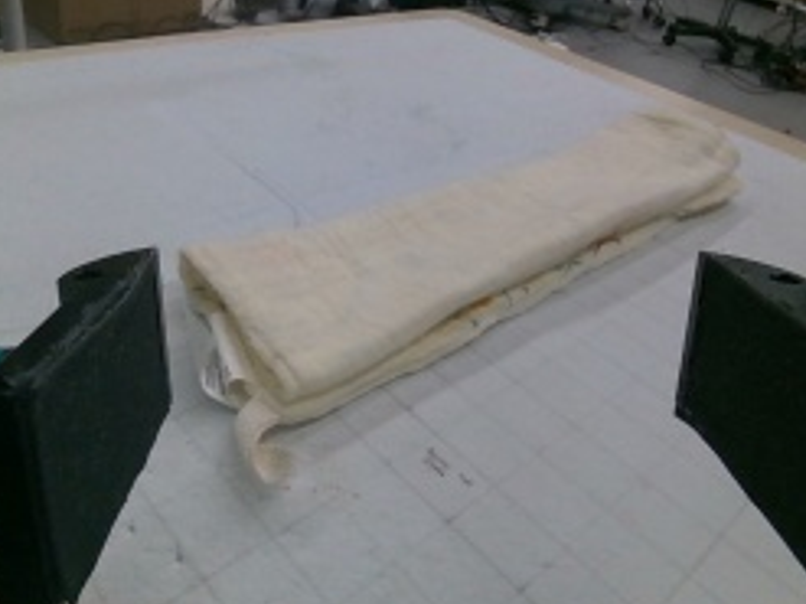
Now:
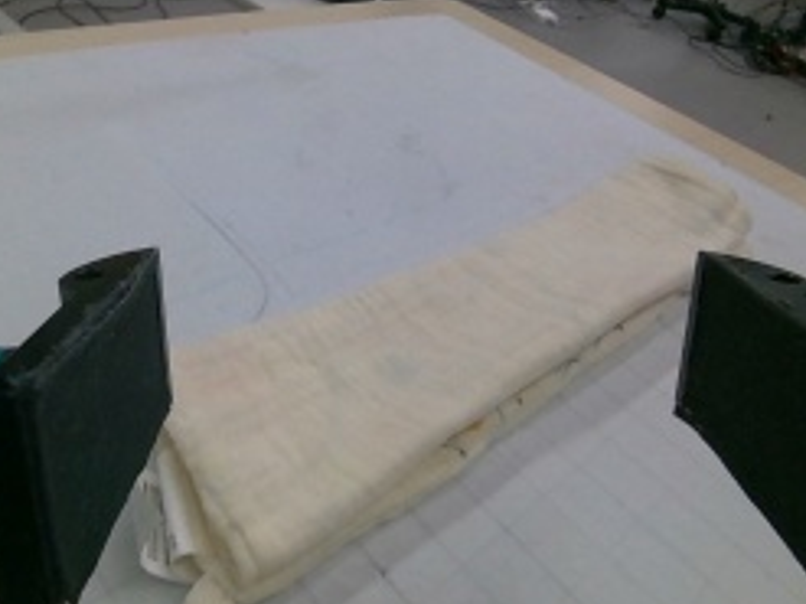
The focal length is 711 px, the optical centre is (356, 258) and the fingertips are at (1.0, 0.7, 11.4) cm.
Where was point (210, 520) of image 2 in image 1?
[256, 354]
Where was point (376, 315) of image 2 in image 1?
[394, 224]
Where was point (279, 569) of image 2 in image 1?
[317, 393]
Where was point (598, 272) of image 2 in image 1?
[594, 193]
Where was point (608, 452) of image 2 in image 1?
[609, 330]
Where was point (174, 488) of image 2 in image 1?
[225, 337]
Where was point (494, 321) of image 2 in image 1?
[498, 226]
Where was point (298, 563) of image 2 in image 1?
[333, 392]
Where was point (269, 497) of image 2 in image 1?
[307, 340]
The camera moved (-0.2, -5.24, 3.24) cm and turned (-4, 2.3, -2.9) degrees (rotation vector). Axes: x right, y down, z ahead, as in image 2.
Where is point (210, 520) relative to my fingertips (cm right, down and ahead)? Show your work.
Same point in image 1: (256, 354)
Lens distortion: small
Corrected for the turn = (256, 354) rotated by (4, -2.3, 2.9) degrees = (224, 298)
Parallax in y = 298 - 520 = -222 px
Pixels from centre = 298 - 258 = 40 px
Depth = (focal length * move down - pixels from centre * move ahead) / parallax = (711 * (-5.24) - 40 * 3.24) / (-222) = (-3725.64 - 129.6) / (-222) = -3855.24 / (-222) = 17.4 cm
Right of the camera = (x - centre x) * depth / focal length = (210 - 356) * 17.4 / 711 = -3.6 cm
Down from the camera = (y - centre y) * depth / focal length = (520 - 258) * 17.4 / 711 = 6.4 cm
From the fingertips = (right, down, depth) - fingertips = (-3.6, 6.4, 17.4) - (1.0, 0.7, 11.4) = (-4.6, 5.7, 6.0) cm
Is that point where the fingertips would close? no
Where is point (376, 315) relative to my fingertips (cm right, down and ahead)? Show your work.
Same point in image 1: (394, 224)
Lens distortion: small
Corrected for the turn = (394, 224) rotated by (4, -2.3, 2.9) degrees = (368, 175)
Parallax in y = 175 - 315 = -140 px
Pixels from centre = 175 - 258 = -83 px
Depth = (focal length * move down - pixels from centre * move ahead) / parallax = (711 * (-5.24) - (-83) * 3.24) / (-140) = (-3725.64 - (-268.92)) / (-140) = -3456.72 / (-140) = 24.7 cm
Right of the camera = (x - centre x) * depth / focal length = (376 - 356) * 24.7 / 711 = 0.7 cm
Down from the camera = (y - centre y) * depth / focal length = (315 - 258) * 24.7 / 711 = 2.0 cm
From the fingertips = (right, down, depth) - fingertips = (0.7, 2.0, 24.7) - (1.0, 0.7, 11.4) = (-0.3, 1.3, 13.3) cm
Is that point where the fingertips would close? no
